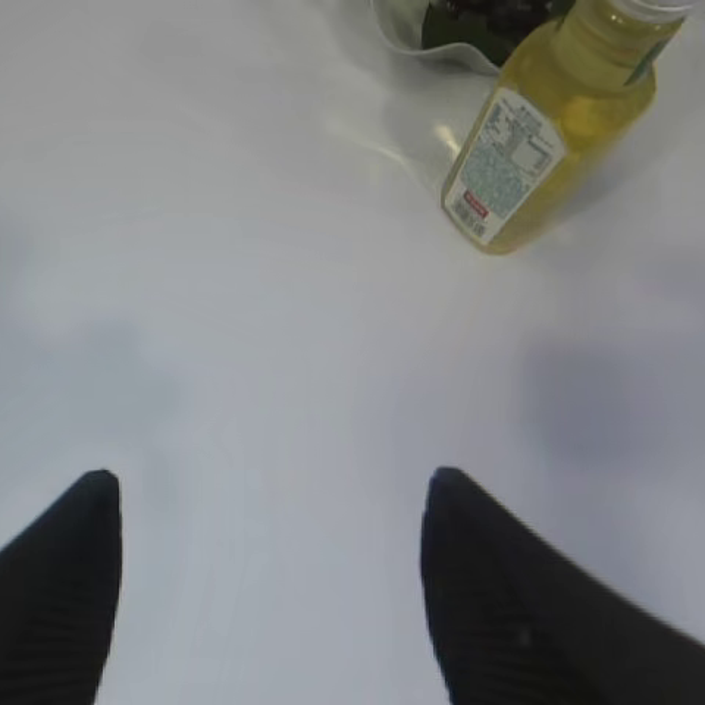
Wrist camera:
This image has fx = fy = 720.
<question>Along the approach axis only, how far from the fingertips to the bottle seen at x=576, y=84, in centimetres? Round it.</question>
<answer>About 21 centimetres</answer>
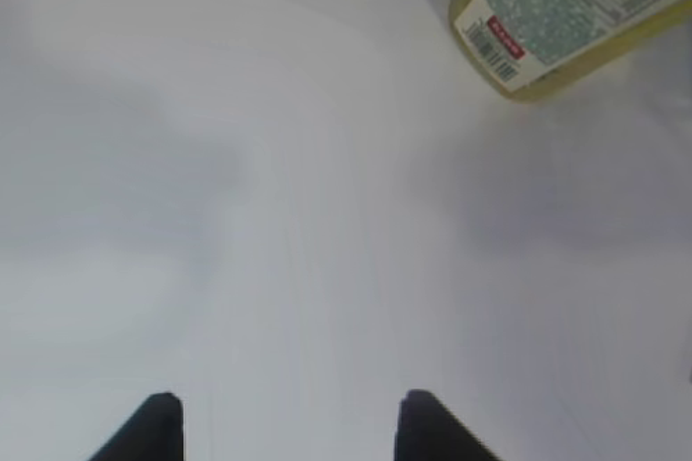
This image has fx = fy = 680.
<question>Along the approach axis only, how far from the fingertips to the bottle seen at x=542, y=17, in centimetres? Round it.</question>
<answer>About 13 centimetres</answer>
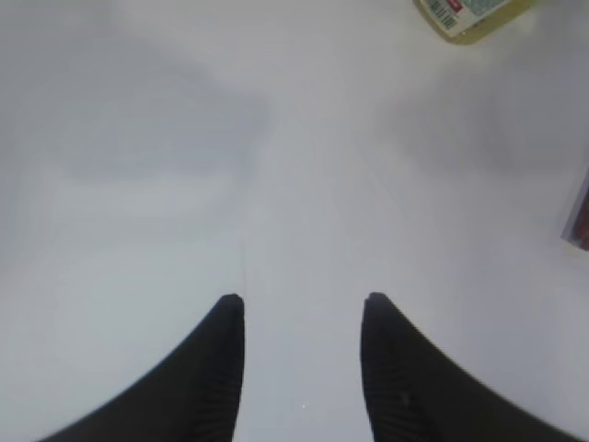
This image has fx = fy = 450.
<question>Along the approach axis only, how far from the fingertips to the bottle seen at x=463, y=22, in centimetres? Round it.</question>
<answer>About 15 centimetres</answer>
